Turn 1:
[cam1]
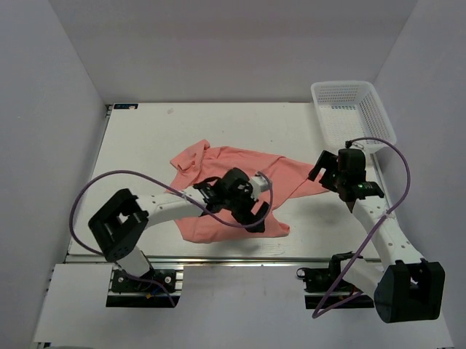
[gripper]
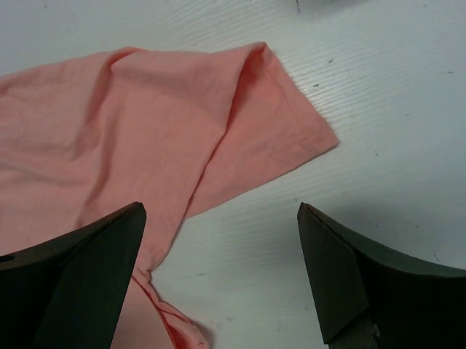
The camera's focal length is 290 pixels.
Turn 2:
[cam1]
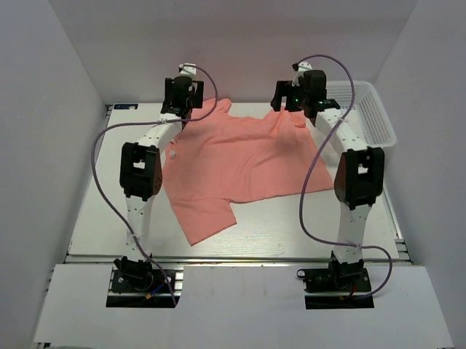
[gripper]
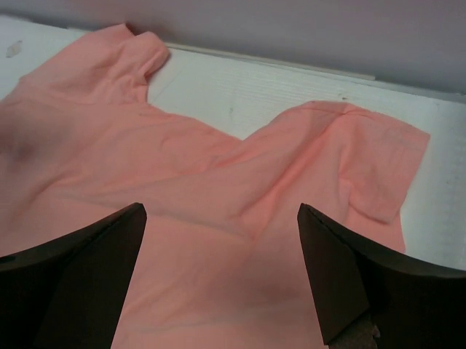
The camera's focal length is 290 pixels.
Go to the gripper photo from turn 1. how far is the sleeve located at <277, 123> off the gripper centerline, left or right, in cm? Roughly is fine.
My estimate is 4 centimetres right.
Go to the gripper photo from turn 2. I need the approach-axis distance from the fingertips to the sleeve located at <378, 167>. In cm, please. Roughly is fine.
The sleeve located at <378, 167> is 12 centimetres ahead.
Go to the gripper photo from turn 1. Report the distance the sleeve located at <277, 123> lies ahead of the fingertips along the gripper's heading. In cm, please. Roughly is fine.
About 11 centimetres.
